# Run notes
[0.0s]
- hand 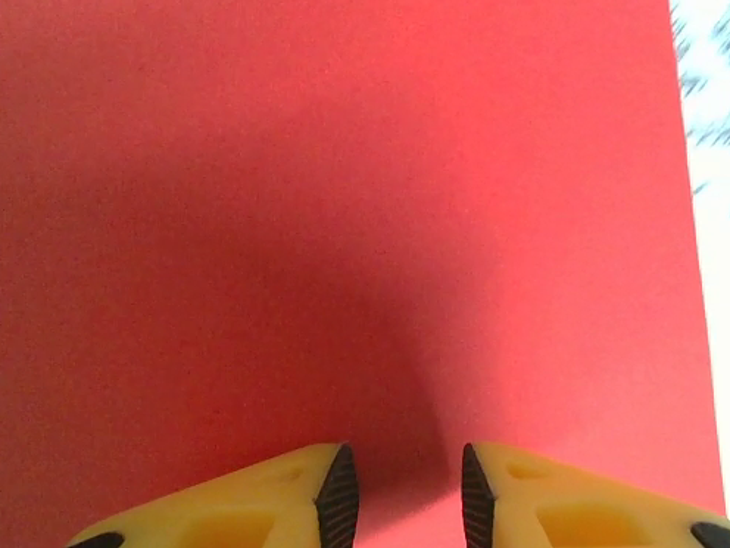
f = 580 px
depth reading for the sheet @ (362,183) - 8.4cm
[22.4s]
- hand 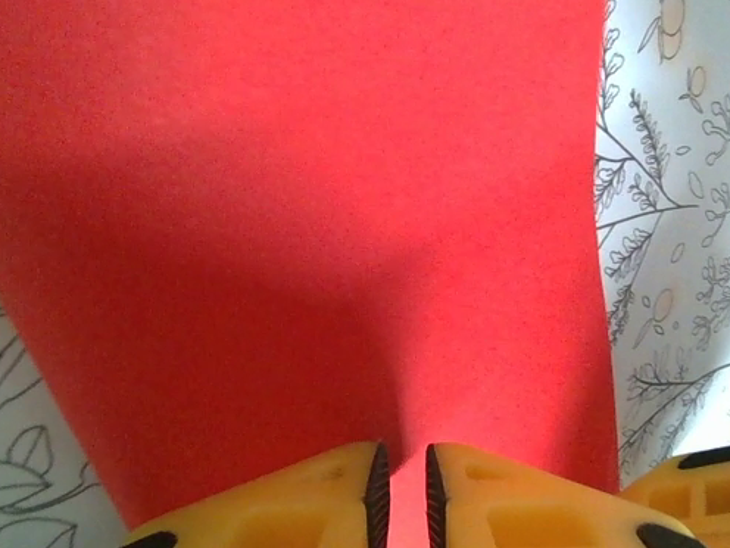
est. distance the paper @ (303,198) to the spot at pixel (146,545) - 4.3cm
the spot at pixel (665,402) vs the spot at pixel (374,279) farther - The spot at pixel (665,402)
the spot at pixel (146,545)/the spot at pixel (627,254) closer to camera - The spot at pixel (146,545)
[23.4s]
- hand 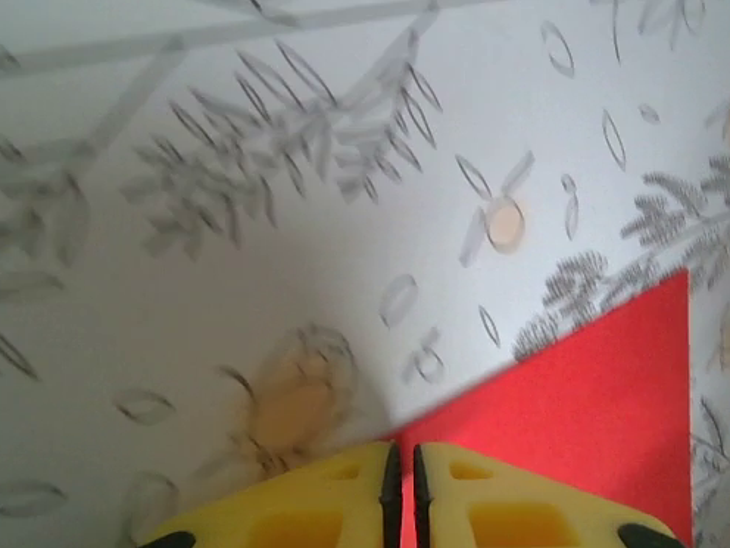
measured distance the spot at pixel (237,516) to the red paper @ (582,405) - 8.4cm
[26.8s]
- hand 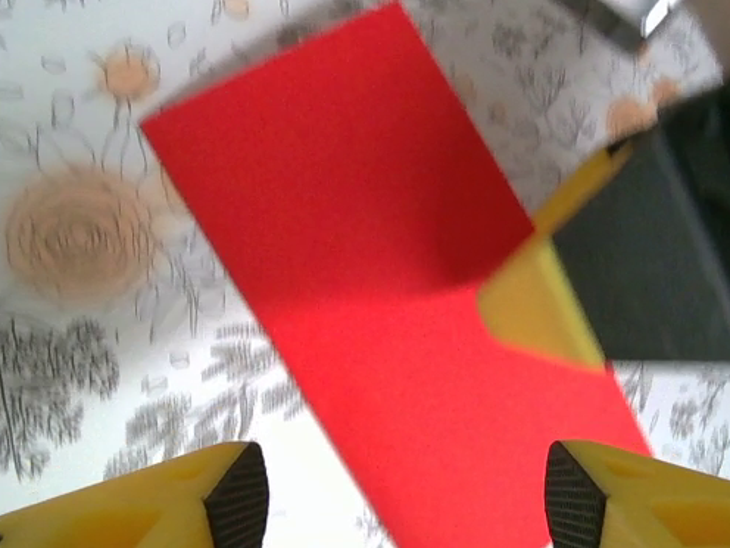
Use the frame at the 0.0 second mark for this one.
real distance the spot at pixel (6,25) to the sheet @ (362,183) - 4.8cm
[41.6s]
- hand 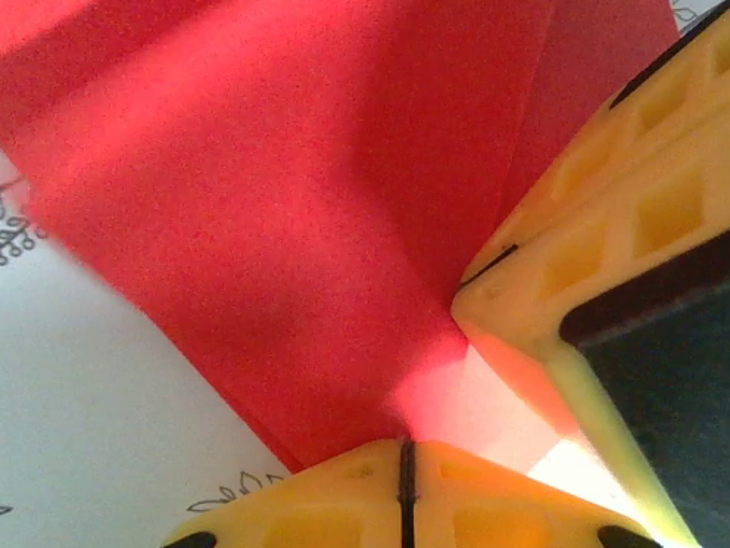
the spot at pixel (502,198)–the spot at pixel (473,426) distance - 4.0cm
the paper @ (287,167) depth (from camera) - 7.6cm
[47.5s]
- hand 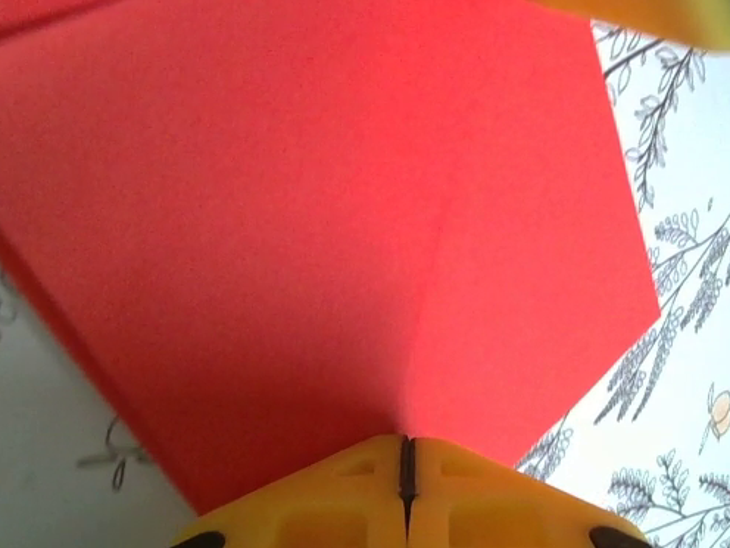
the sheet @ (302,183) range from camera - 7.8cm
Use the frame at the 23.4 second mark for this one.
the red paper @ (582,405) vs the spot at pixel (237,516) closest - The spot at pixel (237,516)
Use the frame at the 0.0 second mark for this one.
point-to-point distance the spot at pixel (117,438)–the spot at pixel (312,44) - 6.2cm
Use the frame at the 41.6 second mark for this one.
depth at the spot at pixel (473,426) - 9.9cm
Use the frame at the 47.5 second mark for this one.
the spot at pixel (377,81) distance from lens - 8.1cm
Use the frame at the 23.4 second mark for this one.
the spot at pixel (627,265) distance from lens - 12.5cm
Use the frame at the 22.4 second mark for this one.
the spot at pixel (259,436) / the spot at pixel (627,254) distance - 9.2cm
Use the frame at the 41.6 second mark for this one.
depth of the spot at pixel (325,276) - 8.1cm
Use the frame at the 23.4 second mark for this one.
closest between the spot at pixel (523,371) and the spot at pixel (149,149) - The spot at pixel (149,149)
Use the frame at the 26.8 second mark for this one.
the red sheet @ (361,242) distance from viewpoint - 20.1cm
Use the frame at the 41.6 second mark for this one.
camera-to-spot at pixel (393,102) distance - 8.0cm
